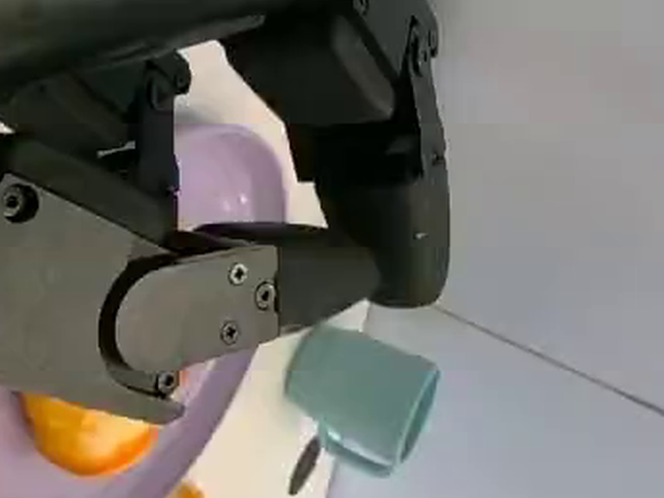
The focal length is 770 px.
Depth-wise, point 141,359 or point 632,80: which comes first?
Answer:
Point 141,359
what's the real distance point 388,390 to point 647,356
Answer in m.
Answer:
0.197 m
Give the 3D distance separating point 309,190 and point 205,383. Answer in m.
Answer:
0.137 m
